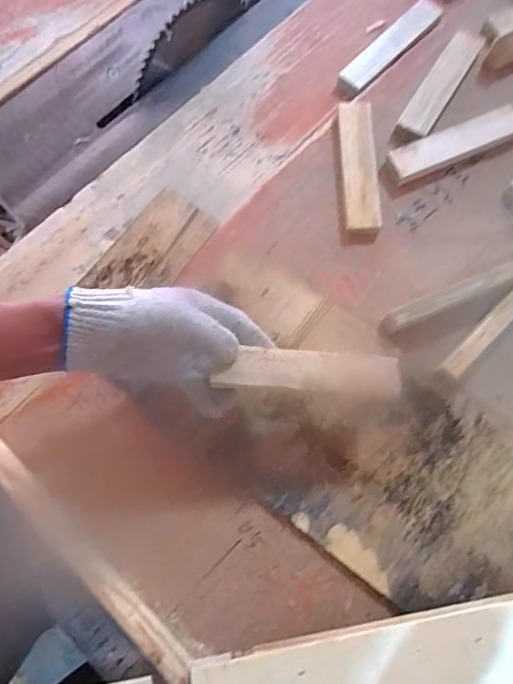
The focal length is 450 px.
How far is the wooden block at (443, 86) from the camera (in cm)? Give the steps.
Edges: (473, 32), (402, 143)
Physical span ~ 15.3 cm
Span in pixels = sqrt((473 - 402)**2 + (143 - 32)**2) = 132 px
Depth = focal length * physical span / span in pixels = 450 * 15.3 / 132 = 52.2 cm
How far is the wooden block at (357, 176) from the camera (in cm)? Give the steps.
Edges: (353, 101), (364, 235)
Physical span ~ 15.0 cm
Span in pixels = sqrt((364 - 353)**2 + (235 - 101)**2) = 134 px
Depth = focal length * physical span / span in pixels = 450 * 15.0 / 134 = 50.4 cm
